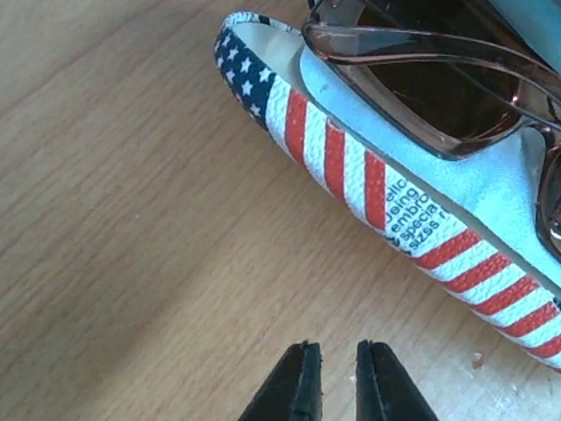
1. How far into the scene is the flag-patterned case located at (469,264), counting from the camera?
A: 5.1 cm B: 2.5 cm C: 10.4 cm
C: 10.4 cm
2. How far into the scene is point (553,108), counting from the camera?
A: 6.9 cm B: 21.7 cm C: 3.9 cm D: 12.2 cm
D: 12.2 cm
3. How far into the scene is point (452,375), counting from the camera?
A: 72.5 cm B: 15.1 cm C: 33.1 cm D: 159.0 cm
B: 15.1 cm
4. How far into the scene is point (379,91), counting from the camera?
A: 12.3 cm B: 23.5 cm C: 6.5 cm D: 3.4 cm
A: 12.3 cm
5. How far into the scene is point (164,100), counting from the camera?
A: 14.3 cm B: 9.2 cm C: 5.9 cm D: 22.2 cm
A: 14.3 cm
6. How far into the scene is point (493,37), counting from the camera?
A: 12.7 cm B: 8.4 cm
A: 12.7 cm
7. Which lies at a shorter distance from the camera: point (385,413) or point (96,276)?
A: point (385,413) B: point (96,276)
A: point (385,413)
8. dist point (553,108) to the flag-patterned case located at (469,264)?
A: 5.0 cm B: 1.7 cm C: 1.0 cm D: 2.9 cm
A: 5.0 cm
